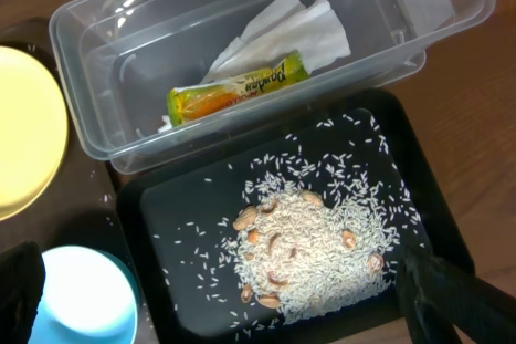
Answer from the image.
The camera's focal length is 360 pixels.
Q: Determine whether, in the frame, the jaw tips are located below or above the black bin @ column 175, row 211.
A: Below
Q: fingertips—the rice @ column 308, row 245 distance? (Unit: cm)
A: 26.3 cm
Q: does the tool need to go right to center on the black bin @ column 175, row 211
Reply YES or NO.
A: NO
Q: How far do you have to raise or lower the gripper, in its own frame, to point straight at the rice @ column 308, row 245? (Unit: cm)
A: Down 15.5 cm
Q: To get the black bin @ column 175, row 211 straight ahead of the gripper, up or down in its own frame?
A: Down
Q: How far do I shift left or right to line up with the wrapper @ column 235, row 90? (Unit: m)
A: Right 0.017 m
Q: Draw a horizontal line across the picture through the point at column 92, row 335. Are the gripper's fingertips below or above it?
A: Above
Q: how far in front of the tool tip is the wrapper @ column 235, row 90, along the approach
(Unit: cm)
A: 25.0 cm
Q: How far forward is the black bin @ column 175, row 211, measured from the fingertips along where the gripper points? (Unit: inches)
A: 8.7 in
